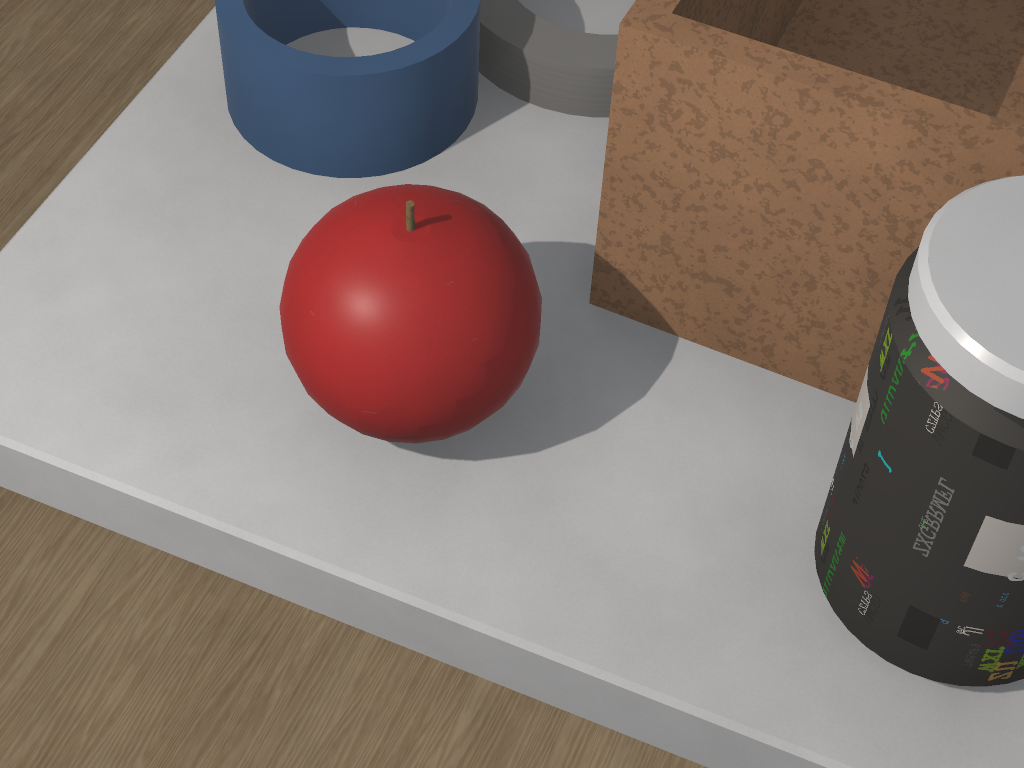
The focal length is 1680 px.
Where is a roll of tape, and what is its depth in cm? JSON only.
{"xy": [350, 94], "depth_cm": 58.2}
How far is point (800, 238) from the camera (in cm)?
51.3
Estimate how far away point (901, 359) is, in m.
0.417
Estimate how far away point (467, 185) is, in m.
0.612
